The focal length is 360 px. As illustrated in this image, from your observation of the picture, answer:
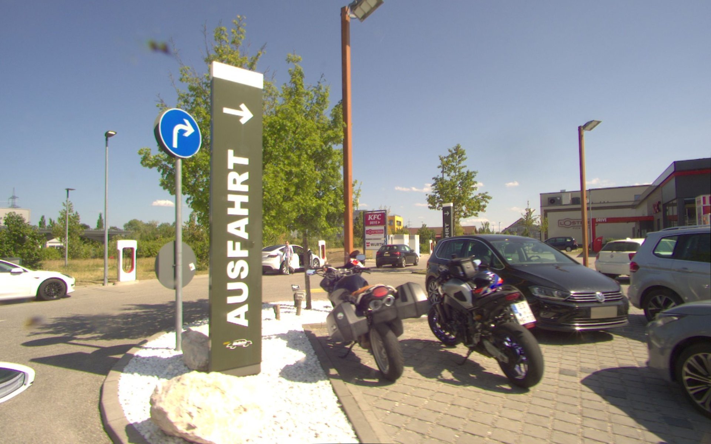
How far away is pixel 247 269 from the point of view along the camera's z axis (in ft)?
12.1

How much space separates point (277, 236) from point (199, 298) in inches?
209

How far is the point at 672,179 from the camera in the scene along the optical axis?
28572mm

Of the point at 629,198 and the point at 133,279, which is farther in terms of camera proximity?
the point at 629,198

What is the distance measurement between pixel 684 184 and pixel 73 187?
4294 cm

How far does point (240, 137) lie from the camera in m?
3.65

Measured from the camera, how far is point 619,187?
60.5 meters

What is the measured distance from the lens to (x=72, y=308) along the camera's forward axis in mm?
8817

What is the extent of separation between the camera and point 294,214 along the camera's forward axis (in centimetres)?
659

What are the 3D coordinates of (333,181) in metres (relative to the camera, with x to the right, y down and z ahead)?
(-0.44, -0.91, 7.18)

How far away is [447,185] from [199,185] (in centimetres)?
1431

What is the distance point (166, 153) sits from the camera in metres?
5.62

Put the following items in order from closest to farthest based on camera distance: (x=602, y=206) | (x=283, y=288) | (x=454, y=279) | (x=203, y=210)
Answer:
(x=454, y=279)
(x=203, y=210)
(x=283, y=288)
(x=602, y=206)

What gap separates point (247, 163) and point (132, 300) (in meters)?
8.50

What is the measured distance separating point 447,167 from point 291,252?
30.7 ft

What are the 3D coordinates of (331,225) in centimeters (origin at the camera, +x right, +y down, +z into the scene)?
(-48, -7, 721)

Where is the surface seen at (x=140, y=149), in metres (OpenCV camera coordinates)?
(-3.14, -1.12, 5.31)

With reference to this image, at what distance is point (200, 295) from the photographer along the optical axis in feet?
34.7

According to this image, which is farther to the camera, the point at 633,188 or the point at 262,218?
the point at 633,188

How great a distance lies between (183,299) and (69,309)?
2.49 m

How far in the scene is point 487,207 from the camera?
18269 mm

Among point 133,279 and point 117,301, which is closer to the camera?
point 117,301

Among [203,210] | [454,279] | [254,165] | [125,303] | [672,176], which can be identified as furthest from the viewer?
[672,176]
